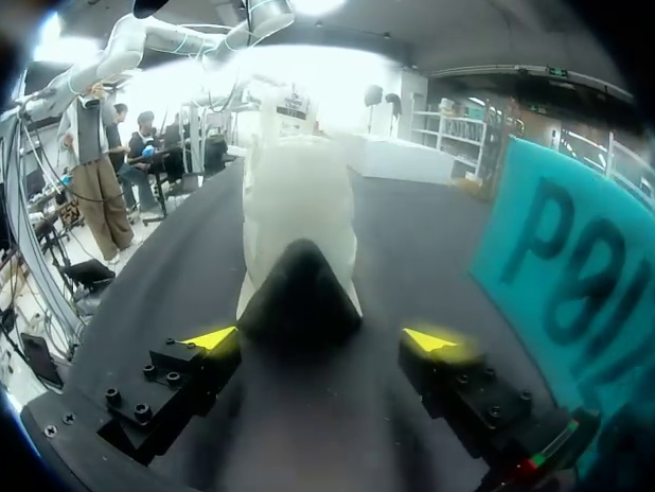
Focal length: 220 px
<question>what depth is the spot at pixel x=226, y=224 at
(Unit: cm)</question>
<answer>27.8 centimeters</answer>
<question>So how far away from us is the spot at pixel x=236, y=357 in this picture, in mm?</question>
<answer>98 millimeters</answer>
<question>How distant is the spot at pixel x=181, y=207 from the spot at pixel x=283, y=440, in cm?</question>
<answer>38.2 centimeters</answer>
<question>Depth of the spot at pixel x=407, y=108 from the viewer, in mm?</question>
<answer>4257 millimeters</answer>
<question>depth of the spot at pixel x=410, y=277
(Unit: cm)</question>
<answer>20.8 centimeters</answer>
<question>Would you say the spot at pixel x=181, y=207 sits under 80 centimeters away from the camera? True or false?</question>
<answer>True</answer>
